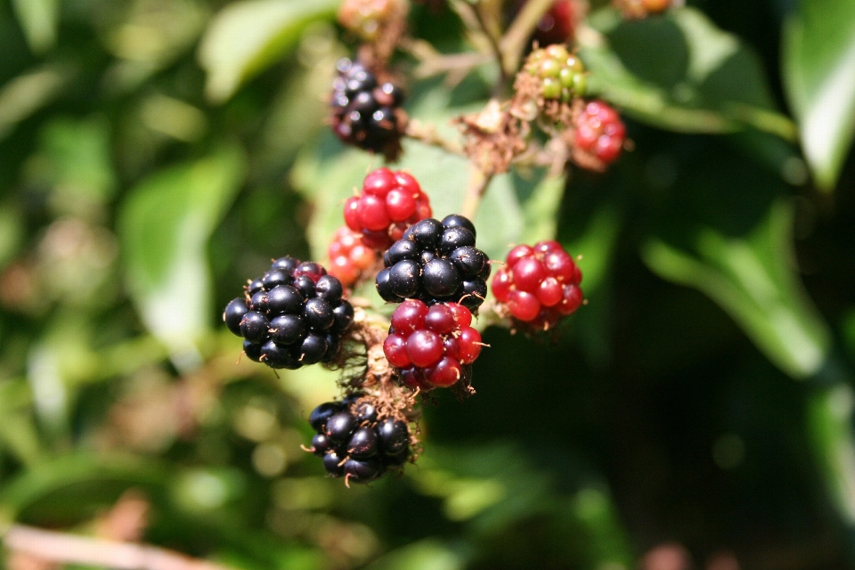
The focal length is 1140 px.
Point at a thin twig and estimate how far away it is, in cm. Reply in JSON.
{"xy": [432, 137], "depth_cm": 19.8}
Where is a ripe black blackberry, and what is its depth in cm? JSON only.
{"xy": [290, 315], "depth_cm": 16.7}
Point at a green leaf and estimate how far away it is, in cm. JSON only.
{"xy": [177, 243], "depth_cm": 28.2}
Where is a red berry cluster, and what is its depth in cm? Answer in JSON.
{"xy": [431, 344], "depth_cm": 15.8}
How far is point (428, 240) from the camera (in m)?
0.167
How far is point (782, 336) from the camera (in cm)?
22.7
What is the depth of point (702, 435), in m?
0.309
